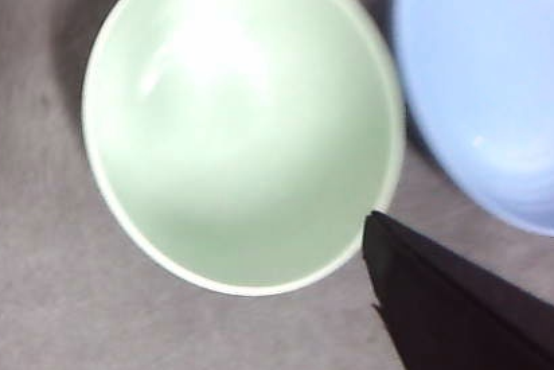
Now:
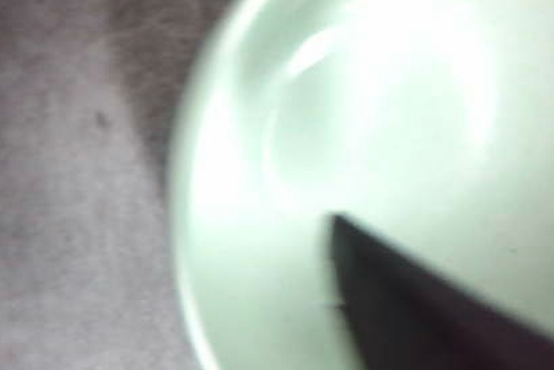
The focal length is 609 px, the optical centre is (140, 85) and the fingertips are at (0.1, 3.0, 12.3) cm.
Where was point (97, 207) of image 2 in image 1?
[42, 154]
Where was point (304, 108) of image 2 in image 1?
[162, 92]
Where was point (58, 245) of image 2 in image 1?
[18, 177]
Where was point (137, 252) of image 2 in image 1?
[67, 184]
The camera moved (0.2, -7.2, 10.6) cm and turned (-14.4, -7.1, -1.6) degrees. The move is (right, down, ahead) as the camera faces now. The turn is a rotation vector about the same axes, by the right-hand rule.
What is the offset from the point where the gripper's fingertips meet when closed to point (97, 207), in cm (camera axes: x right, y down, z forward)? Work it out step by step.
In image 1: (42, 154)
Lens distortion: small
With the camera's turn undone = (42, 154) rotated by (14.4, 7.1, 1.6) degrees = (119, -2)
Shift in y = -2 − 207 = -209 px
Pixels from centre = -2 − 85 = -87 px
Depth = (focal length × move down − pixels from centre × move ahead) / shift = (609 × (-7.2) − (-87) × 10.6) / (-209) = (-4384.8 − (-922.2)) / (-209) = -3462.6 / (-209) = 16.6 cm
Right of the camera = (x − centre x) × depth / focal length = (97 − 140) × 16.6 / 609 = -1.2 cm
Down from the camera = (y − centre y) × depth / focal length = (207 − 85) × 16.6 / 609 = 3.3 cm
Offset = (right, down, depth) − fingertips = (-1.2, 3.3, 16.6) − (0.1, 3.0, 12.3) = (-1.3, 0.3, 4.3) cm
Between the fingers? no
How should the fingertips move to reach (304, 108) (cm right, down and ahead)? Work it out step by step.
In image 1: (162, 92)
Lens distortion: small
With the camera's turn undone = (162, 92) rotated by (14.4, 7.1, 1.6) degrees = (242, -63)
Shift in y = -63 − 108 = -171 px
Pixels from centre = -63 − 85 = -148 px
Depth = (focal length × move down − pixels from centre × move ahead) / shift = (609 × (-7.2) − (-148) × 10.6) / (-171) = (-4384.8 − (-1568.8)) / (-171) = -2816 / (-171) = 16.5 cm
Right of the camera = (x − centre x) × depth / focal length = (304 − 140) × 16.5 / 609 = 4.4 cm
Down from the camera = (y − centre y) × depth / focal length = (108 − 85) × 16.5 / 609 = 0.6 cm
Offset = (right, down, depth) − fingertips = (4.4, 0.6, 16.5) − (0.1, 3.0, 12.3) = (4.3, -2.4, 4.2) cm
Between the fingers? no
